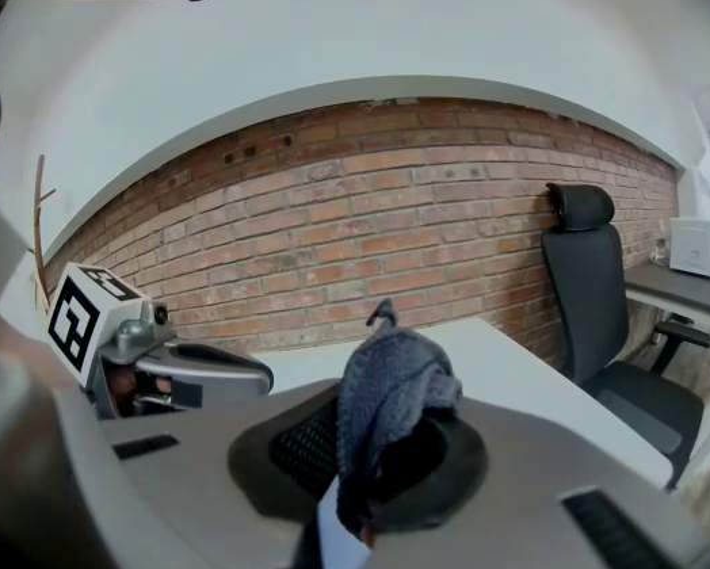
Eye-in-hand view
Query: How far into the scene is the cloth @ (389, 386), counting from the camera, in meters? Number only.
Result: 0.067
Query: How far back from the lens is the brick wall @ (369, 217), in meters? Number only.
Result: 0.542
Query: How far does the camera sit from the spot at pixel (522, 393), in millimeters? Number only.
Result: 277
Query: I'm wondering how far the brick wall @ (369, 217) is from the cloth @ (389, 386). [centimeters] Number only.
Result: 52.4
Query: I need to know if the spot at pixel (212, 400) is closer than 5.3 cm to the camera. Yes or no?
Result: no
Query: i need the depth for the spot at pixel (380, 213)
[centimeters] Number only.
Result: 54.1
